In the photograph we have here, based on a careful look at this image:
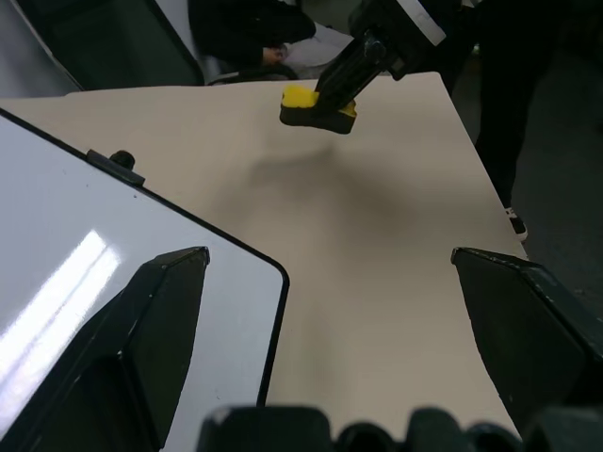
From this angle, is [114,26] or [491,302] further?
[114,26]

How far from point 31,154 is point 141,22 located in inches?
33.12

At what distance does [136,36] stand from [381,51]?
0.813m

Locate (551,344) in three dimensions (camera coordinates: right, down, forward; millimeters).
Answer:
(44, 21, 65)

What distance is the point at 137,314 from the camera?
0.064 m

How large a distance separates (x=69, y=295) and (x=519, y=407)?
0.587 feet

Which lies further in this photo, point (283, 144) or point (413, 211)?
point (283, 144)

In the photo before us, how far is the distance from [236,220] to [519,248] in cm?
21.4

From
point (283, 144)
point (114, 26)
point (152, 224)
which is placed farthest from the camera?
point (114, 26)

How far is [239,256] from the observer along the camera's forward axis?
9.44 inches

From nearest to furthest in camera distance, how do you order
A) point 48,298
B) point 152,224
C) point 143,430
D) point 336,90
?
point 143,430, point 48,298, point 152,224, point 336,90

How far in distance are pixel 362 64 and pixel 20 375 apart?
27.4cm

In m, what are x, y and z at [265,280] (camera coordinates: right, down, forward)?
(-0.023, 0.034, 0.238)

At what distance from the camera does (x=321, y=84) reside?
12.56 inches

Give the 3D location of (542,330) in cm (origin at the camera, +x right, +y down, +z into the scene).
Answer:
(4.4, 1.9, 6.7)

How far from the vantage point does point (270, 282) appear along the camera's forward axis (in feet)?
0.789

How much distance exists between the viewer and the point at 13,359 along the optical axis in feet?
0.473

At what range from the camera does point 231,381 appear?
0.185m

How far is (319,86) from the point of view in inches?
12.67

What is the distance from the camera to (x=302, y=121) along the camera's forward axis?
1.085 ft

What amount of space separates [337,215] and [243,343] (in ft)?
0.454

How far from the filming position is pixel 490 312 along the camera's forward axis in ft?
0.279
